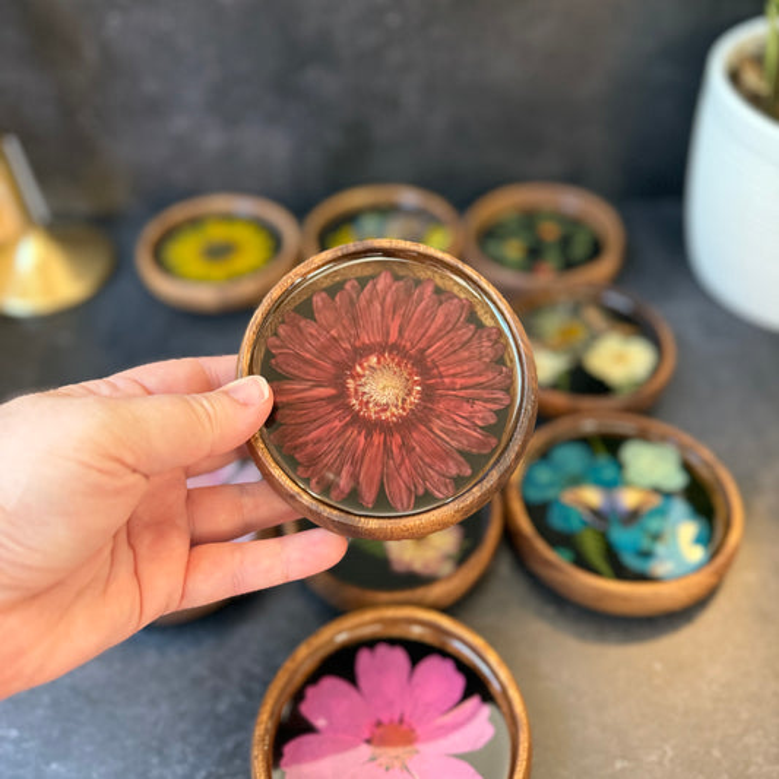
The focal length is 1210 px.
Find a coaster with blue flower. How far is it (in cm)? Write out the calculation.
Pixel: (623, 515)
Opposite edges: (512, 480), (737, 547)
Size in the image = sqrt((737 - 512)^2 + (547 - 480)^2) = 235 px
Physical size: about 10.0 cm
Depth = focal length * physical size / size in the image = 1210 * 10.0 / 235 = 51.5 cm
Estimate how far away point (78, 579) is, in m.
0.444
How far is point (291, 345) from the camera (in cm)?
44.0
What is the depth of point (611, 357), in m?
0.585
